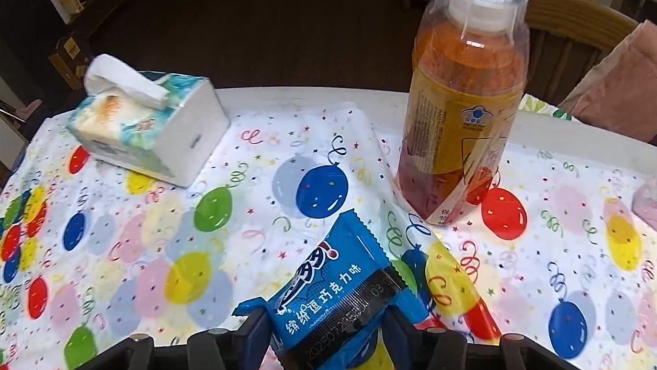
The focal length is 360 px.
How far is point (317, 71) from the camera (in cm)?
136.9
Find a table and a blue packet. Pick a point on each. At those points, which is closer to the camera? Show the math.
Table: pixel (138, 244), depth ≈ 29.9 cm
Blue packet: pixel (330, 292), depth ≈ 13.9 cm
Depths: 13.9 < 29.9
Closer: blue packet
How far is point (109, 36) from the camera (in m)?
1.903
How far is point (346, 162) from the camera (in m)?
0.302
